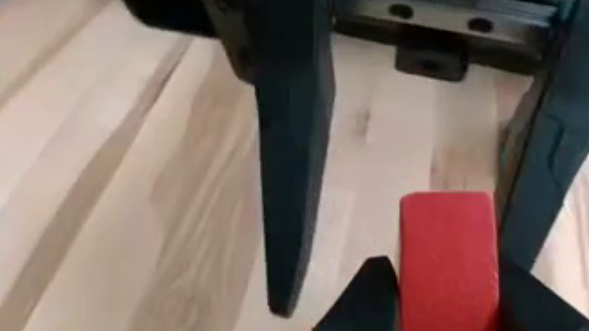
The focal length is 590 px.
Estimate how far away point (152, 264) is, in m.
0.290
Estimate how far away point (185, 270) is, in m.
0.292
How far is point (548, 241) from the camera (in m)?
0.346
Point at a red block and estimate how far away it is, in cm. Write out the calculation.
Pixel: (450, 290)
Endpoints: (402, 294), (497, 292)
Size in the image = sqrt((497 - 402)^2 + (294 - 292)^2) = 95 px
Physical size: about 1.4 cm
Distance from the camera = focal length * physical size / size in the image = 590 * 1.4 / 95 = 8.7 cm
